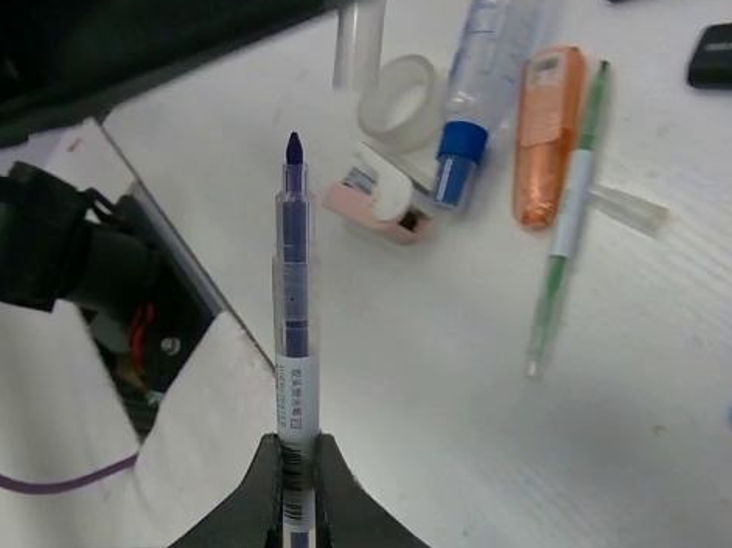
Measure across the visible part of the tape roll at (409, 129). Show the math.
Real size ≈ 4.6 cm
Edges: (375, 140), (434, 70)
Apparent size = √((434 - 375)² + (140 - 70)²) = 92 px
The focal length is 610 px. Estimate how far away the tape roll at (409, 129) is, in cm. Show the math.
Distance = focal length × real size / apparent size = 610 × 4.6 / 92 = 30.5 cm
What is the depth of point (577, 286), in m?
0.259
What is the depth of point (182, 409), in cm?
41.6
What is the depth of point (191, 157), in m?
0.492
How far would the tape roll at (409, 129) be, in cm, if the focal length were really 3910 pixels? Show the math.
Distance = focal length × real size / apparent size = 3910 × 4.6 / 92 = 195.5 cm
